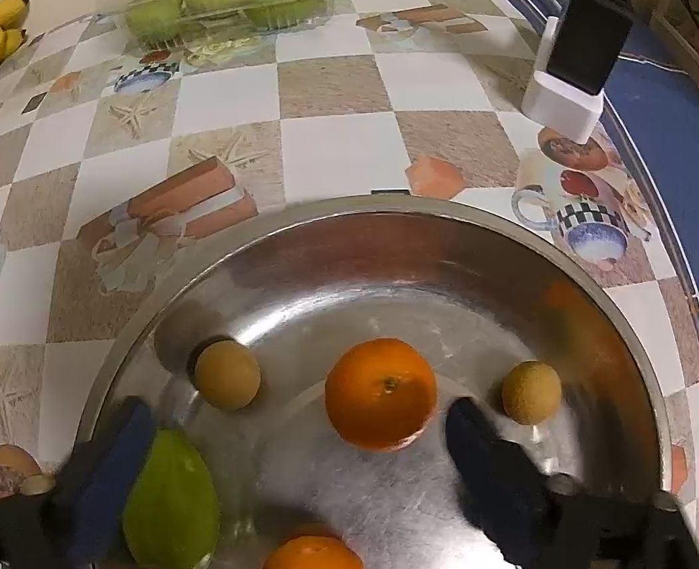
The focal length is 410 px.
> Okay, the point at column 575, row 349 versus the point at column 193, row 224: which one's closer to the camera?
the point at column 575, row 349
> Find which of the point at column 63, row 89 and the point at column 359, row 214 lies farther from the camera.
the point at column 63, row 89
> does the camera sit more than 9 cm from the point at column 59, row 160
yes
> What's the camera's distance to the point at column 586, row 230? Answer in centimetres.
19.4 cm
